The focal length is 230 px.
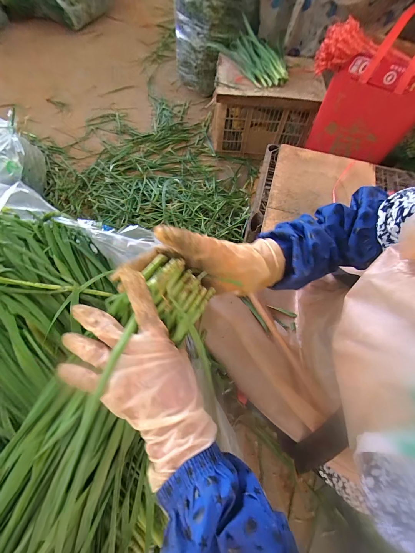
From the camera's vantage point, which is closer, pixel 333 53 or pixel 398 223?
pixel 398 223

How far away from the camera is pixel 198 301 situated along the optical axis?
0.272m

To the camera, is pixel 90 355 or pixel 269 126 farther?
pixel 269 126

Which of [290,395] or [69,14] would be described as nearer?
[290,395]

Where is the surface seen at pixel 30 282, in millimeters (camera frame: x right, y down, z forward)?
(-242, 8, 312)

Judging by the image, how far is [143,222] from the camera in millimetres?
892

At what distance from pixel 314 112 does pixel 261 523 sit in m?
1.275

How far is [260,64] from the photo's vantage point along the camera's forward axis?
1.080 metres

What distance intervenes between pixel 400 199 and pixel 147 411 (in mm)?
367

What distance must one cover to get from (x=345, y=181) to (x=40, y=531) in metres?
0.907

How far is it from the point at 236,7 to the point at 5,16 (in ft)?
5.355

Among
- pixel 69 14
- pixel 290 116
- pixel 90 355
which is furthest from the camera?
pixel 69 14

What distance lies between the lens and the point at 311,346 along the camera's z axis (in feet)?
1.081

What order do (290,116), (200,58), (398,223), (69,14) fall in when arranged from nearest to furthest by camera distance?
(398,223) < (290,116) < (200,58) < (69,14)

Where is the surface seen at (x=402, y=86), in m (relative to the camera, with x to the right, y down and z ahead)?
(0.571, -0.558, 0.665)

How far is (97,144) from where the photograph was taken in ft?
3.764

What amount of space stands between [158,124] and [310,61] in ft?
2.469

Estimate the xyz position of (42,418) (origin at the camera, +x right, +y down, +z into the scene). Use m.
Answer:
(-0.171, 0.147, 0.236)

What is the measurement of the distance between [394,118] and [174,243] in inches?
36.30

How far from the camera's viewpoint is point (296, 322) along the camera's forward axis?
390mm

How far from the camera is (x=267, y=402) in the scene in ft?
1.036

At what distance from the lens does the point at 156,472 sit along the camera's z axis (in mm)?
193

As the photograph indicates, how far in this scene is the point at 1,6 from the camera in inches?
59.70
